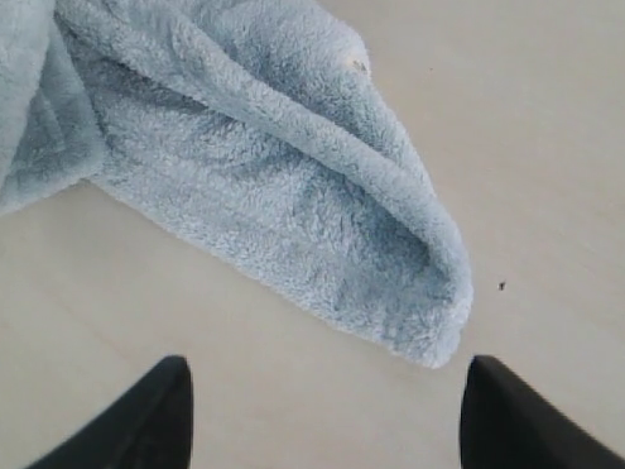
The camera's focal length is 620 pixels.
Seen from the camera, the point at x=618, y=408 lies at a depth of 18.3 centimeters.
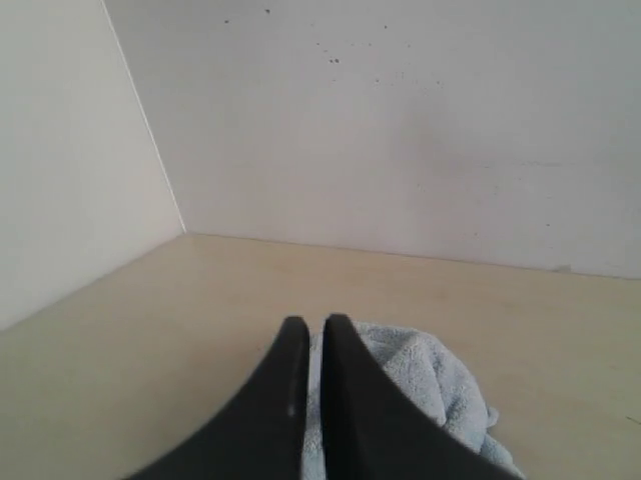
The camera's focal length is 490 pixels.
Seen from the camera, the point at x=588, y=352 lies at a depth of 48.8 centimeters.
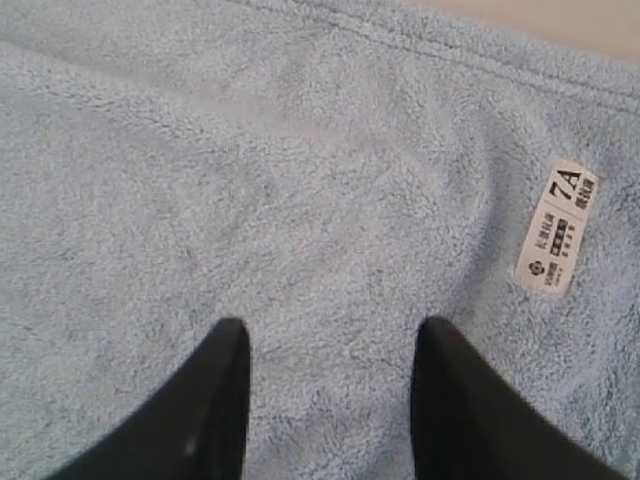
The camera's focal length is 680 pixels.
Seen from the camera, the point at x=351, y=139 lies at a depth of 28.5 centimeters.
